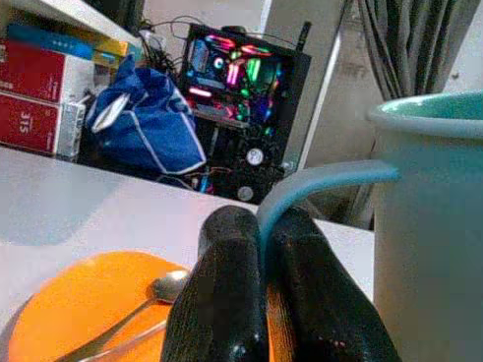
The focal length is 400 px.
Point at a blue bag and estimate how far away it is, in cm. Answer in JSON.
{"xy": [144, 120], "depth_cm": 89.5}
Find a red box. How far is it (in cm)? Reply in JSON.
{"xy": [26, 97], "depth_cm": 81.9}
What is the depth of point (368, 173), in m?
0.096
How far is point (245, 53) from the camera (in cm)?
131.8
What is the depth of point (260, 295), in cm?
6.5
